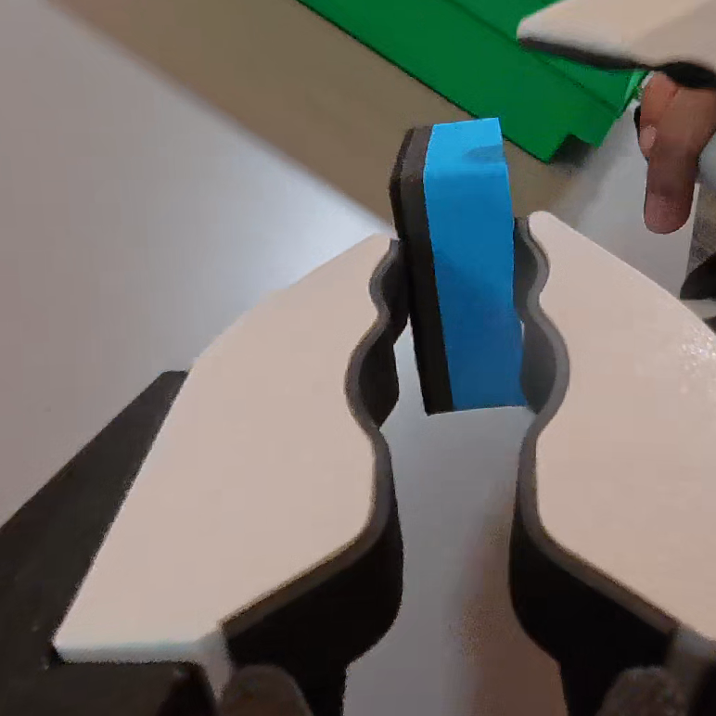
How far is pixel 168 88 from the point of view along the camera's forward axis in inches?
12.60

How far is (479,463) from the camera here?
0.248 meters

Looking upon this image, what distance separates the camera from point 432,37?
390 millimetres

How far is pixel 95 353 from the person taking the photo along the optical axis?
0.226 meters

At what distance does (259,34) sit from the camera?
1.243 ft

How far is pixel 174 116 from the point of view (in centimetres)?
30.9
